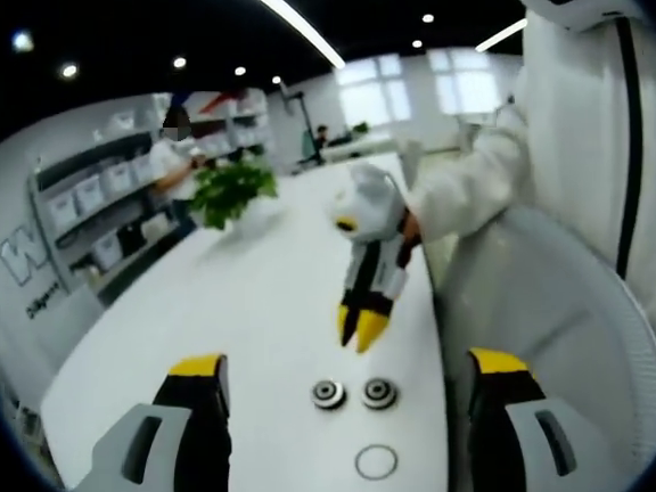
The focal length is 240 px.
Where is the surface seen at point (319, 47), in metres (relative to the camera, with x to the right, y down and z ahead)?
(-0.197, -3.260, 2.994)

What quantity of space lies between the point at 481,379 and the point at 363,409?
22.6cm

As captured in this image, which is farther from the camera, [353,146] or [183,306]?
[353,146]

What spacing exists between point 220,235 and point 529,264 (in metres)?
1.111

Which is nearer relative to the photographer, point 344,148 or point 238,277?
point 238,277

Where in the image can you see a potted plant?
(231, 189)

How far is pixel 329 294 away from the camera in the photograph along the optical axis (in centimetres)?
46.5

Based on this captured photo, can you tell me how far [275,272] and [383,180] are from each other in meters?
0.427

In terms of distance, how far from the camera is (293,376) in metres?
0.314

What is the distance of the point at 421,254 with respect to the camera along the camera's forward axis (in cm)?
49.1

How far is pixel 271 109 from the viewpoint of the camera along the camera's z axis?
4.673 m

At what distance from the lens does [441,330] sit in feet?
1.096

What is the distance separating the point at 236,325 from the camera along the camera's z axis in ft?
1.479

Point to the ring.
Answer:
[377, 461]

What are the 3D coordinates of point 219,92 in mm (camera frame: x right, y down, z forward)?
(-1969, -2684, 3346)

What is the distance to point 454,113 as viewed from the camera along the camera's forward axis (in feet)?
13.030

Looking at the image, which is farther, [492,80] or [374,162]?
[492,80]

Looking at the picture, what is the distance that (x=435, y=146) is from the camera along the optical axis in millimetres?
4472

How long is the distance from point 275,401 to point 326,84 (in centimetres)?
556.2
